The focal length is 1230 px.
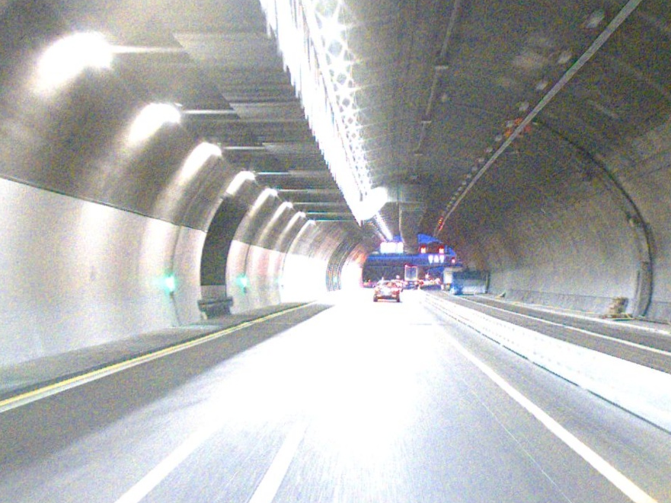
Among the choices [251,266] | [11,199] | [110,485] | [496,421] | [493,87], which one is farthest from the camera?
[251,266]

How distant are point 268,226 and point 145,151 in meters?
33.2

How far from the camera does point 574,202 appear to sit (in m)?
57.1

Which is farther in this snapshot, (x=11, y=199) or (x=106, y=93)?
(x=106, y=93)

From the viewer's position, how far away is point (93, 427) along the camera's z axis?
42.0ft

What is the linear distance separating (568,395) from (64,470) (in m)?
8.51

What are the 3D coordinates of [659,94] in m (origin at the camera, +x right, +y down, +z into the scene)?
(8.77, -4.05, 32.94)

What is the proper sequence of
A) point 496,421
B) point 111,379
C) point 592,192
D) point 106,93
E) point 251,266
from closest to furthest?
1. point 496,421
2. point 111,379
3. point 106,93
4. point 592,192
5. point 251,266

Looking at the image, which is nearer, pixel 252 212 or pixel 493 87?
pixel 493 87

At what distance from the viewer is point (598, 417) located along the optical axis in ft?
45.1

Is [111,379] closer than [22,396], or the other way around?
[22,396]

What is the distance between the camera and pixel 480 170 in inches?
2751

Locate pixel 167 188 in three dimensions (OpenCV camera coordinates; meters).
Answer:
(-4.53, -1.62, 33.52)

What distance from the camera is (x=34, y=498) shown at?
28.5 feet

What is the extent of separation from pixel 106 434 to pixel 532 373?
976 cm

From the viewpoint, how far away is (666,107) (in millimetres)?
33672

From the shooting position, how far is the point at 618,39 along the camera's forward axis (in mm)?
30150

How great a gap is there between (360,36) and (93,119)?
11299 mm

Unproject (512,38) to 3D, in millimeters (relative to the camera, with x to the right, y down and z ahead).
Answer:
(4967, -5698, 34422)

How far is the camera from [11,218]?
2144 centimetres

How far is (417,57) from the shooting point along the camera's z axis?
3800 centimetres

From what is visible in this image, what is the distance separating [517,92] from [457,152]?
2275cm

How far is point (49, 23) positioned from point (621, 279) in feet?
126
